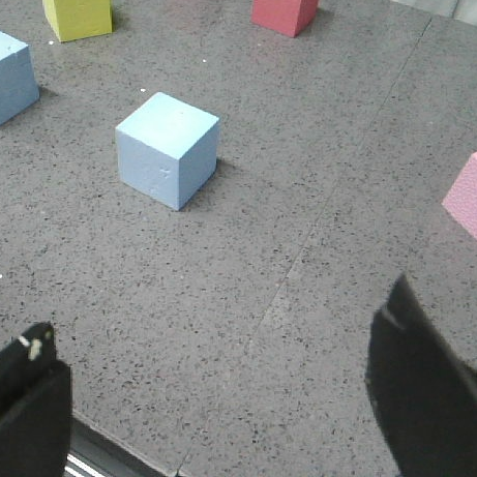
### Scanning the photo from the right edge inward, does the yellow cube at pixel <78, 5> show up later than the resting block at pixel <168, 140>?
yes

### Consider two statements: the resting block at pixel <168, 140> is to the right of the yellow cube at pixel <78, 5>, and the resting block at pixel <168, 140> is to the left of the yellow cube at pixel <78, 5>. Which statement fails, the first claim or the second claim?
the second claim

